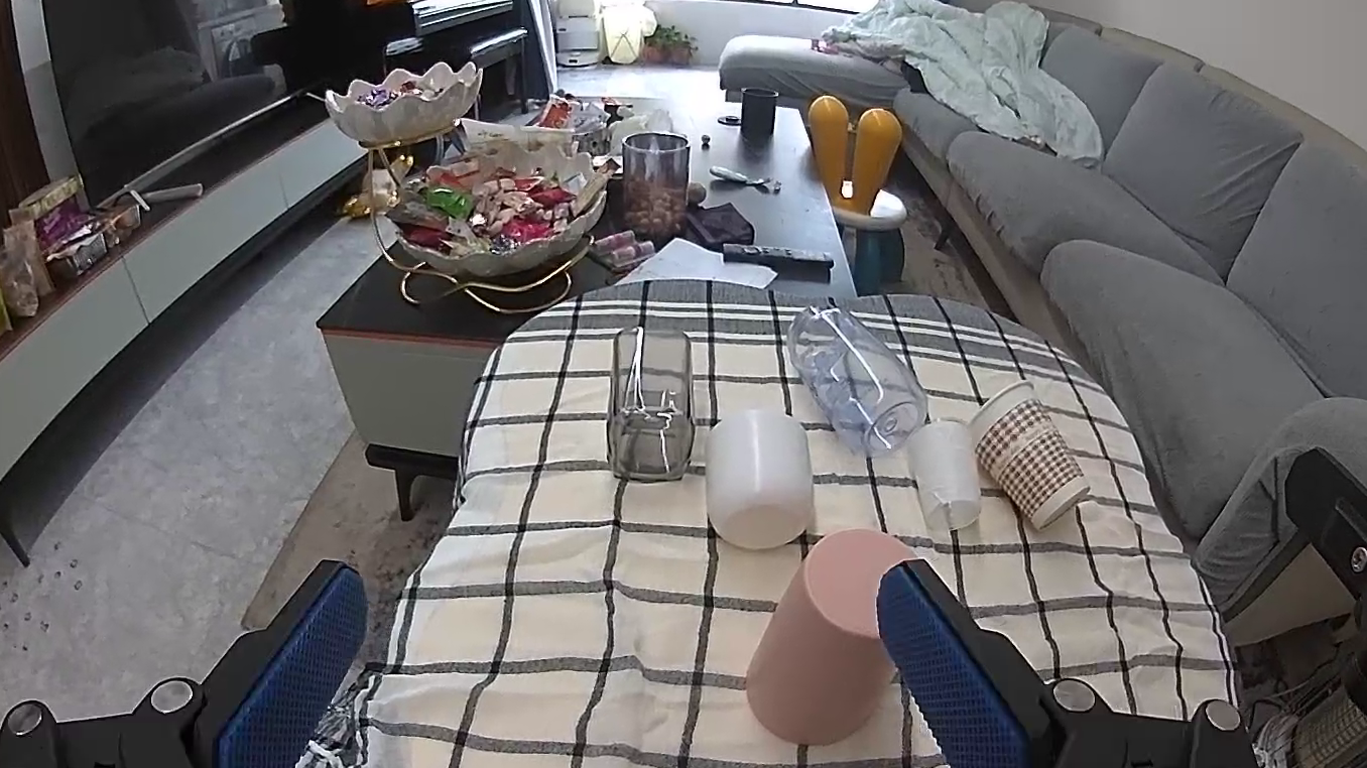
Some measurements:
Q: To be horizontally centred in the wrist-camera photo, does the paper cup @ (1018, 439) need to move right or left?
A: Left.
Q: Considering only the vertical axis of the image, is the paper cup @ (1018, 439) down or up from the pink cup @ (822, 672)?
A: Up.
Q: Fingers open to 40 mm. Is the white cup @ (760, 477) too wide for them?
A: Yes.
Q: Which horizontal direction in the frame leads the white cup @ (760, 477) to the paper cup @ (1018, 439)?
A: Right.
